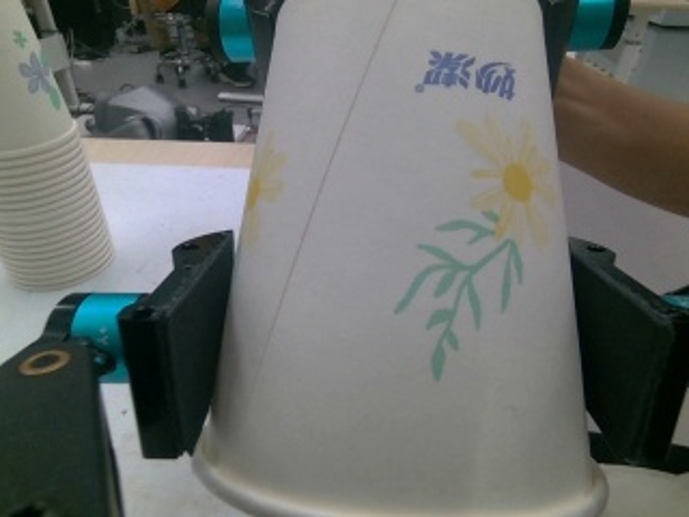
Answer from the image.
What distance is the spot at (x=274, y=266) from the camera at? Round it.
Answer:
Approximately 3 in.
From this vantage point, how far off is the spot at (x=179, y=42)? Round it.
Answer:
Approximately 116 in.
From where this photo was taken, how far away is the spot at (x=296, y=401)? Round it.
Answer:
Approximately 3 in.
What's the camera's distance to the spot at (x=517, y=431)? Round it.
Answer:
Approximately 3 in.
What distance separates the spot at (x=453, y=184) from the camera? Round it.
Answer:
Approximately 3 in.
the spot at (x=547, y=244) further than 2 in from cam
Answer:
Yes.
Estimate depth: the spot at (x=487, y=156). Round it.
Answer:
Approximately 3 in.
